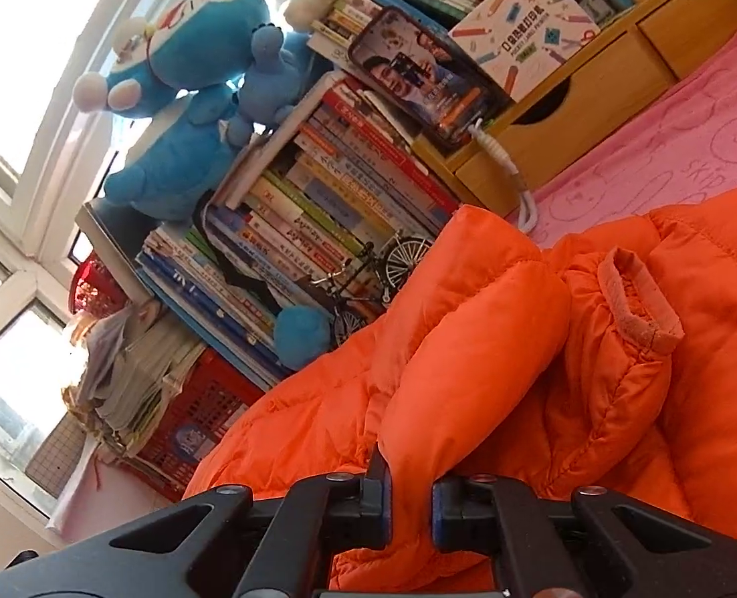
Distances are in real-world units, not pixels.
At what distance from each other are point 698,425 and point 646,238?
0.325 feet

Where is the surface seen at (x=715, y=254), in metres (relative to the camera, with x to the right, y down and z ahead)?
(0.125, -0.018, 0.149)

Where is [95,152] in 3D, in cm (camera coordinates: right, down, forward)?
(-47.5, -25.9, 75.2)

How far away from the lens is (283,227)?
0.583 metres

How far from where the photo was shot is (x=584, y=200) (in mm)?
389

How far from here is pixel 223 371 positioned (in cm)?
63.3

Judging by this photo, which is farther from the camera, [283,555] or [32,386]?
[32,386]

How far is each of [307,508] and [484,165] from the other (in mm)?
433

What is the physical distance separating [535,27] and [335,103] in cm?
20.5

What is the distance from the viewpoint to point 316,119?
517 millimetres

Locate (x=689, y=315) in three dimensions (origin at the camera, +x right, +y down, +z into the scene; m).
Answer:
(0.111, 0.004, 0.148)

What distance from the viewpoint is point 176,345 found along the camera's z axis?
63.6 cm

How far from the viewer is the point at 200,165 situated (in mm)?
550

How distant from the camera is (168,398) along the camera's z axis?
56.9cm

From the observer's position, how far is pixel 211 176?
1.846 ft

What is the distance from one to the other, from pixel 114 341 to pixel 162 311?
8.0 cm

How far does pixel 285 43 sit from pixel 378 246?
272 millimetres

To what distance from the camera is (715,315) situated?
0.137 metres

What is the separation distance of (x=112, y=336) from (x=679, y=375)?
0.643 metres

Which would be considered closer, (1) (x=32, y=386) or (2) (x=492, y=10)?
(2) (x=492, y=10)

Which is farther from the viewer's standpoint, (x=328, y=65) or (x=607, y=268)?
(x=328, y=65)

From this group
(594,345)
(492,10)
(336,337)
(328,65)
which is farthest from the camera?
(336,337)

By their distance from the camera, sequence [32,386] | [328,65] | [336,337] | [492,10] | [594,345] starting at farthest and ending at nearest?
[32,386], [336,337], [328,65], [492,10], [594,345]
